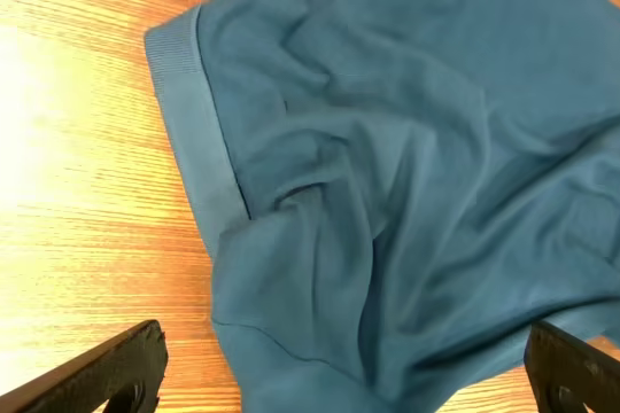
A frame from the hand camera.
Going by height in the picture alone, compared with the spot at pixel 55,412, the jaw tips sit higher.
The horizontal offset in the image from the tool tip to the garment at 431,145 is 7 centimetres right.
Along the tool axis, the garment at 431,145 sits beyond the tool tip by 22 centimetres.
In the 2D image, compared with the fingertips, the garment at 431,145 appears higher.
